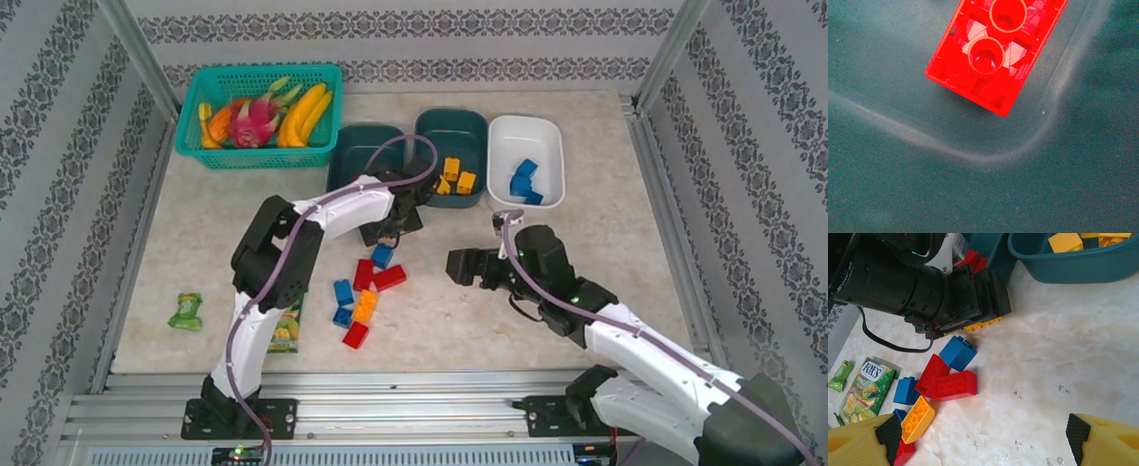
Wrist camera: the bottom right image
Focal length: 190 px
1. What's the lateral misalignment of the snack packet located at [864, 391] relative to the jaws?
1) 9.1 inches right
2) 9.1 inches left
2
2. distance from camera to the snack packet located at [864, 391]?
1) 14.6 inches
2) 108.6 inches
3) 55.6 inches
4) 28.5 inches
1
